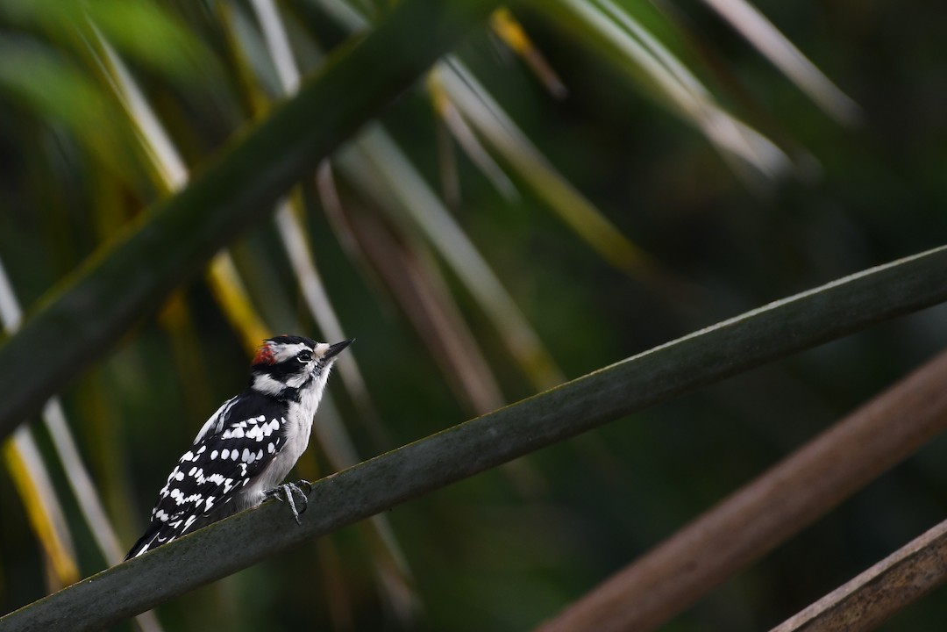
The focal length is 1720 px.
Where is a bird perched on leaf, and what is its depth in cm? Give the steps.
Pixel: (247, 443)
Endpoints: (130, 557), (346, 341)
Size in the image = √((346 - 130)² + (557 - 341)²) = 305 px
Real size ≈ 14.5 cm
Depth = focal length · real size / size in the image = 1720 · 14.5 / 305 = 81.8 cm
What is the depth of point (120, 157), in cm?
91.5
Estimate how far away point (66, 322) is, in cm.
70.4
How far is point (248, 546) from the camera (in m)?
0.60
